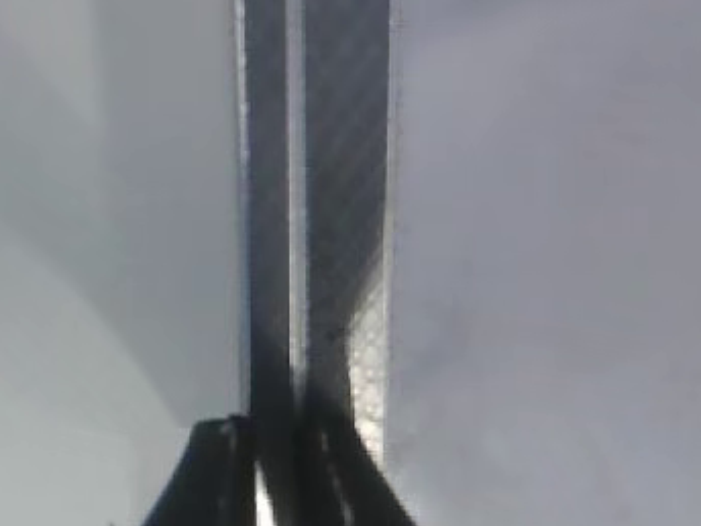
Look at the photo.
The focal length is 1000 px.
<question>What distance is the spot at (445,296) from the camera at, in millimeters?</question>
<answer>approximately 122 mm</answer>
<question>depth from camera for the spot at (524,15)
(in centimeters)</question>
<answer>approximately 11 cm</answer>
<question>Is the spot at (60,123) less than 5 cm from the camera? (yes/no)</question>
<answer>no</answer>
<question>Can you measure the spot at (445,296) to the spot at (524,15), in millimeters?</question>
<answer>approximately 34 mm</answer>
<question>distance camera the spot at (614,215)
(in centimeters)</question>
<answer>approximately 12 cm</answer>
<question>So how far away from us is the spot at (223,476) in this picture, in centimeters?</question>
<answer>approximately 10 cm</answer>
